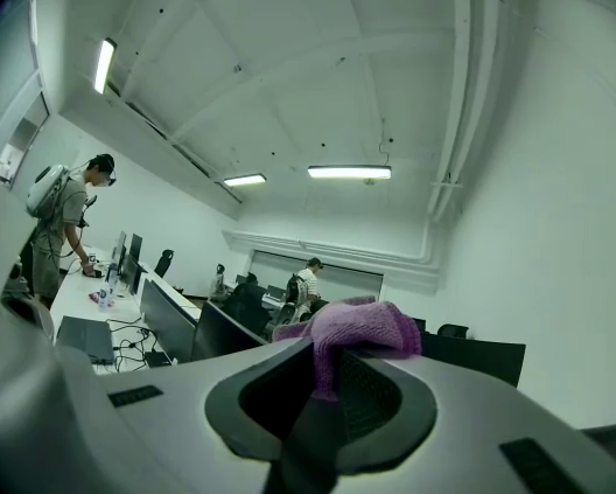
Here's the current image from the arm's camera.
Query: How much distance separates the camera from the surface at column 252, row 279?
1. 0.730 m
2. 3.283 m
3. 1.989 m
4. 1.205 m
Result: 2
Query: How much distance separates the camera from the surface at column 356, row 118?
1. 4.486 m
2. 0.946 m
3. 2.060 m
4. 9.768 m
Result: 3
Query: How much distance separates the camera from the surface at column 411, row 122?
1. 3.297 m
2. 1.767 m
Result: 2
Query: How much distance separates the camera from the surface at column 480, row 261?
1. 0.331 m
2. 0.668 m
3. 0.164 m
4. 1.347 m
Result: 4
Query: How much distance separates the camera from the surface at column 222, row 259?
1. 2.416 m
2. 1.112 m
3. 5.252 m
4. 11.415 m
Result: 3
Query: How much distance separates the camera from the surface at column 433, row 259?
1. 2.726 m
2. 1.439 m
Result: 1
